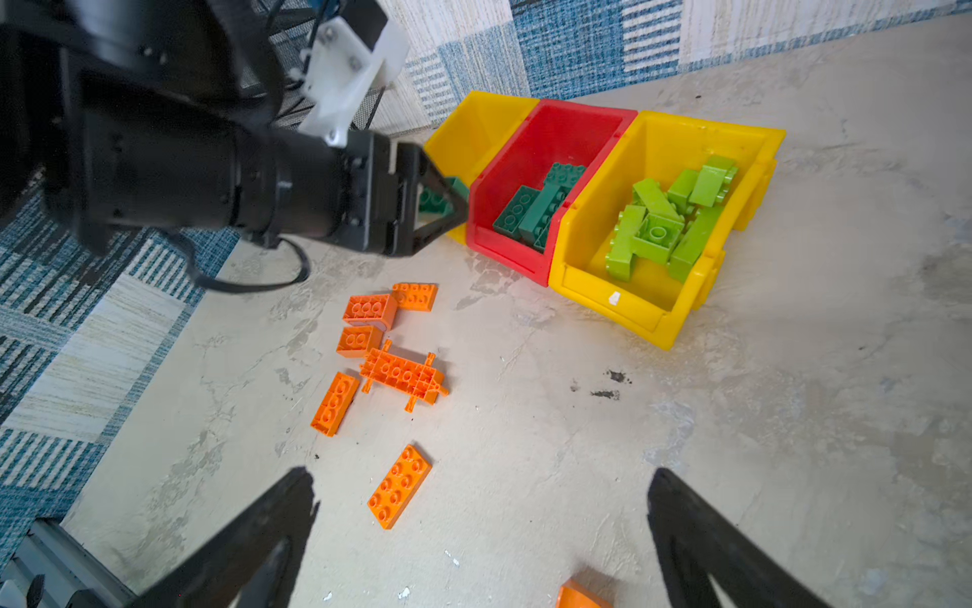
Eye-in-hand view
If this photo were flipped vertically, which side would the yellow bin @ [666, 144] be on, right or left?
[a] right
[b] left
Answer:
a
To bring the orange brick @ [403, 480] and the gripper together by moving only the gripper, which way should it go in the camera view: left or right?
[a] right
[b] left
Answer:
b
